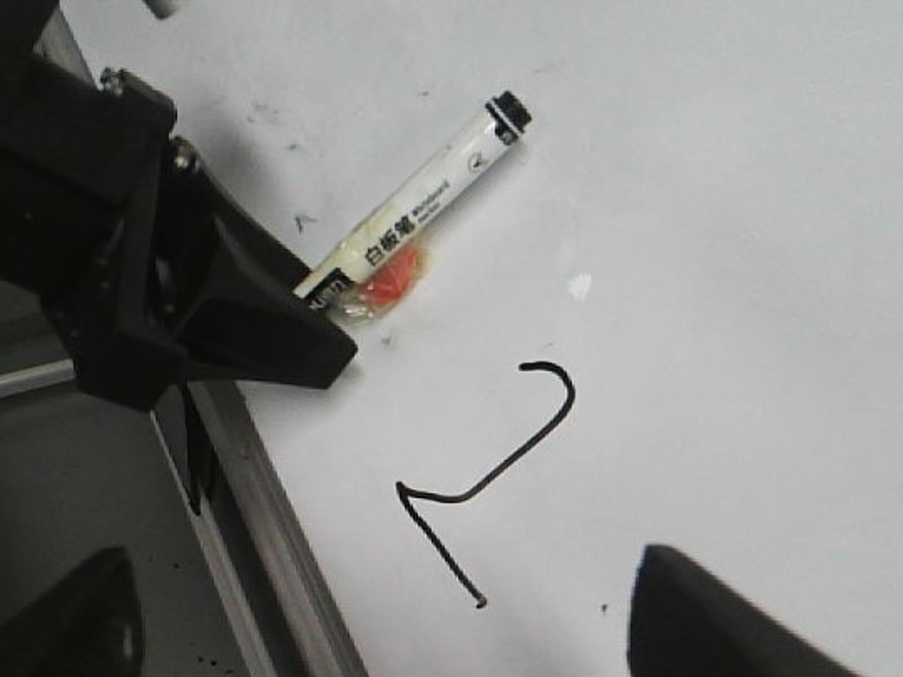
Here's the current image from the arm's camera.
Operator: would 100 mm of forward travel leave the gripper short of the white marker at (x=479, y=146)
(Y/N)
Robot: Y
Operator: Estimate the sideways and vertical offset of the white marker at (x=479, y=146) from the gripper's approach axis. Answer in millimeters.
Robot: 28 right and 50 up
